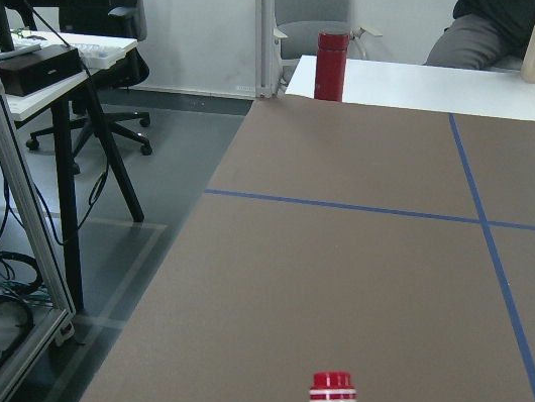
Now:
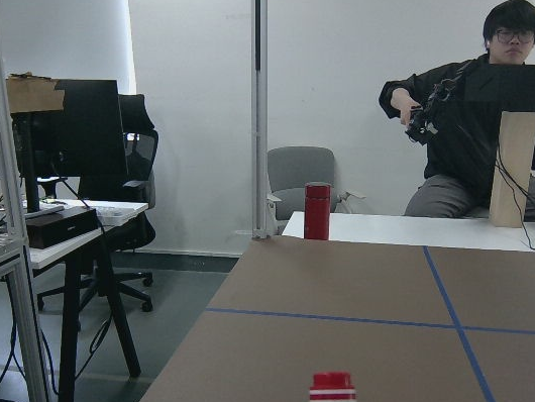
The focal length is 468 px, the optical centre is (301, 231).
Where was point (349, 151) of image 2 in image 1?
out of view
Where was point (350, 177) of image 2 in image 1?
[367, 9]
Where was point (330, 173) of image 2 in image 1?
[344, 3]
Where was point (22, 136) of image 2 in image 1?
out of view
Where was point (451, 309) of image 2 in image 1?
[477, 199]
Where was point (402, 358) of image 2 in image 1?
[420, 260]
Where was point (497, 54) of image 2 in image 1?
out of view
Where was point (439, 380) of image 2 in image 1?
[459, 289]
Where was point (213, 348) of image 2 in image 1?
[214, 242]
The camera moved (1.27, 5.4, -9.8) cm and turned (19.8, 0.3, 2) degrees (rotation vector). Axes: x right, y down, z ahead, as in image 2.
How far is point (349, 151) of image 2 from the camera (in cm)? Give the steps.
Same point in image 1: out of view, so can't triangulate
Estimated depth ~ 277.7 cm
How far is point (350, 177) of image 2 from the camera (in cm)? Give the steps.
Same point in image 1: (367, 9)
Lens distortion: small
With the camera's turn undone = (367, 9) rotated by (-19.8, -0.3, -2) degrees = (354, 183)
Shift in y = 183 - 177 = 6 px, too small to triangulate
Estimated depth ~ 282.4 cm
